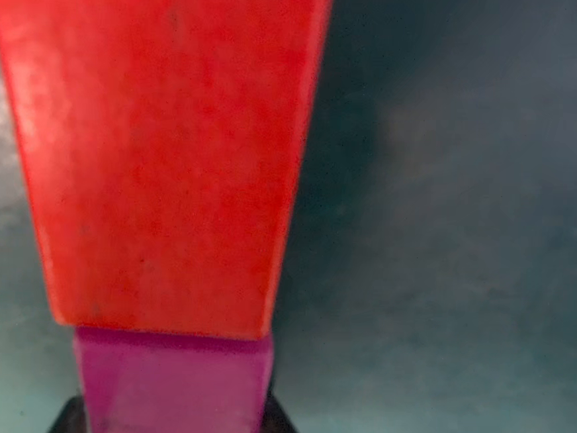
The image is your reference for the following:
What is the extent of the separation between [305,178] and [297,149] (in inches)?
0.70

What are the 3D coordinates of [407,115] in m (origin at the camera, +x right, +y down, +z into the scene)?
(0.015, -0.013, 0.065)

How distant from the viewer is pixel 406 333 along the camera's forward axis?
0.092m

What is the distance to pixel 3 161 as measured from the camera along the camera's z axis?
2.31 inches

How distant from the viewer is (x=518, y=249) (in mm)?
83

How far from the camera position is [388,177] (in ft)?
0.233

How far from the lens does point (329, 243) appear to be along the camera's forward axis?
77mm

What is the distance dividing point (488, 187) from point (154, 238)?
0.160 feet

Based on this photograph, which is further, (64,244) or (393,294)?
(393,294)

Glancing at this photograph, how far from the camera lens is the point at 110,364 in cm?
7.0

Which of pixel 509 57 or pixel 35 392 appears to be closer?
pixel 509 57

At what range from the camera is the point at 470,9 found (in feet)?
0.192

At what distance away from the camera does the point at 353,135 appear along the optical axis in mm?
66

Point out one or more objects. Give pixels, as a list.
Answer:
- red block [157, 78]

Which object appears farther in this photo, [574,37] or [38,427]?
[38,427]

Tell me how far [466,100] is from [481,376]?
57mm

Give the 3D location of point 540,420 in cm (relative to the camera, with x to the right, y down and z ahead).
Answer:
(4.9, 3.8, 11.3)
